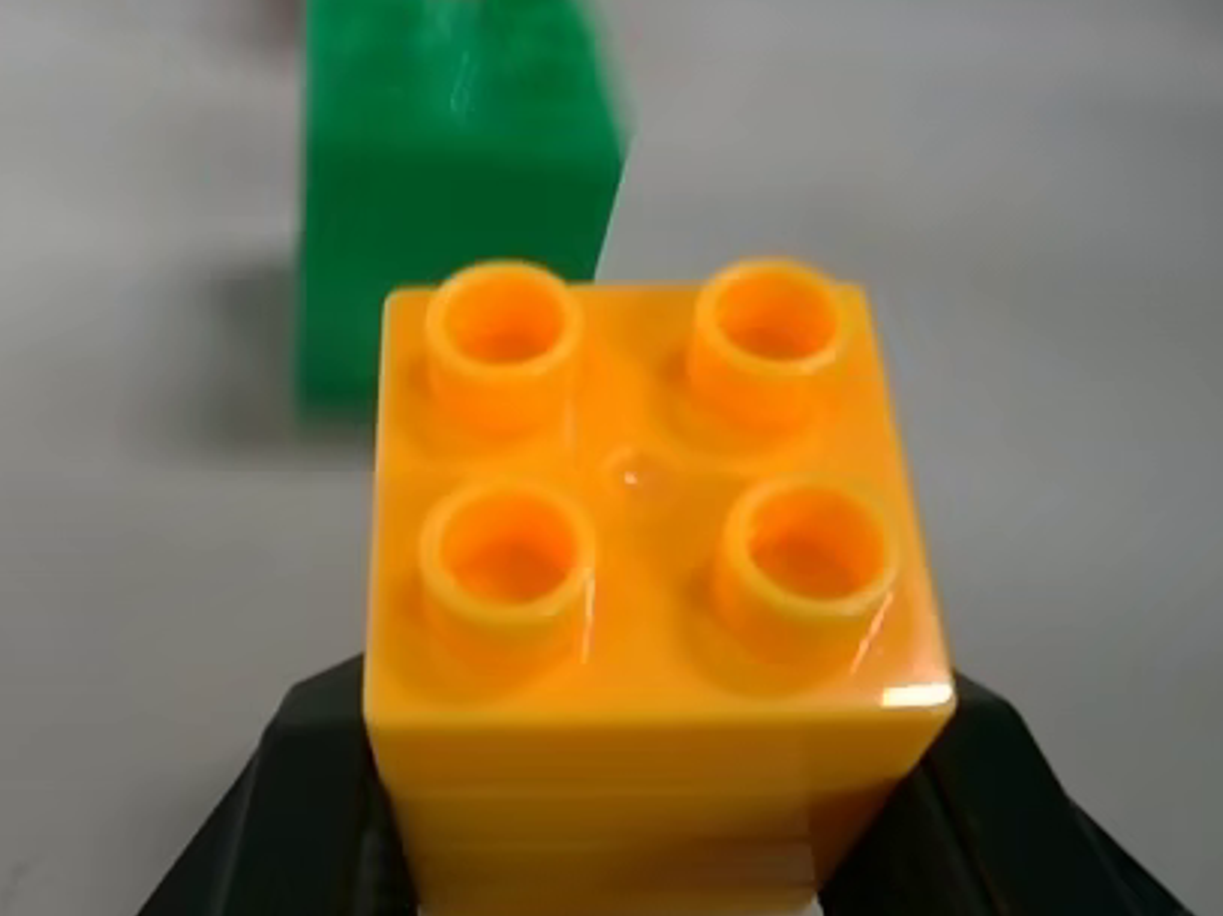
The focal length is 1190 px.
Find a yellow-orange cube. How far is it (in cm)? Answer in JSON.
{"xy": [635, 587], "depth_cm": 7.1}
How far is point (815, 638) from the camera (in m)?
0.066
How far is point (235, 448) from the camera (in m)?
0.139
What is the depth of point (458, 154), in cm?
11.7
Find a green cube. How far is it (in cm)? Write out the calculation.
Location: (458, 163)
Edge pixels: (304, 155), (622, 163)
Span in pixels = √((622 - 304)² + (163 - 155)²) = 318 px
Actual span ≈ 3.2 cm
Distance from the camera = focal length · actual span / span in pixels = 1190 · 3.2 / 318 = 12.0 cm
